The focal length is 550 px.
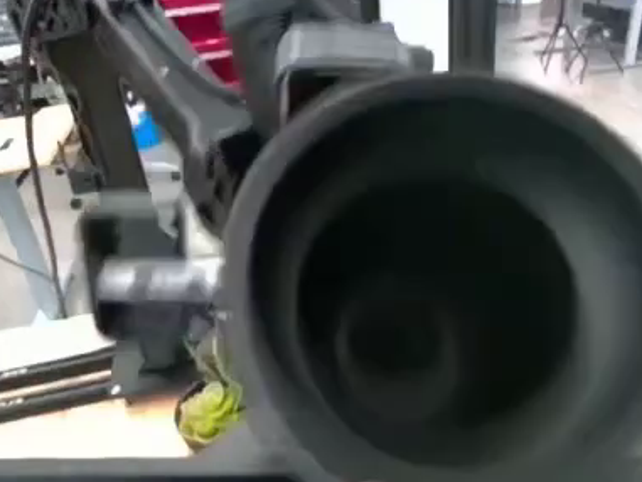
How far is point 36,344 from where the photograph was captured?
0.707 meters

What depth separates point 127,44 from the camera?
0.351 m

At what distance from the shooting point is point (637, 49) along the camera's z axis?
15.390 ft

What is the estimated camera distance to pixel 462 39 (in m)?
0.512

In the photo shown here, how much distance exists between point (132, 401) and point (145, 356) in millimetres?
53

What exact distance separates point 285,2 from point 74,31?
231mm

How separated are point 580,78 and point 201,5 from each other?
305.3cm

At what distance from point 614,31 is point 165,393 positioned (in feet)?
17.691

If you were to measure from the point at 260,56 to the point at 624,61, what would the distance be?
17.454 ft

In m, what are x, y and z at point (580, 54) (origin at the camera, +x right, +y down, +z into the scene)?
(2.279, -1.634, 4.832)

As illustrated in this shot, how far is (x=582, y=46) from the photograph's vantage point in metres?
4.927

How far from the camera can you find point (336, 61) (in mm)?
181

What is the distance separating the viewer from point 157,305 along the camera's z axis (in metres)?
0.198

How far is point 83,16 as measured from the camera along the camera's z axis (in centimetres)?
37.1

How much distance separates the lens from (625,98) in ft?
12.811

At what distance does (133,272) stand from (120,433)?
433 millimetres

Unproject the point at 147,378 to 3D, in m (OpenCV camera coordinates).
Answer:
(-0.196, 0.156, 0.610)

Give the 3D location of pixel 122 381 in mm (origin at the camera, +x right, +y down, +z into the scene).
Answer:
(-226, 160, 610)
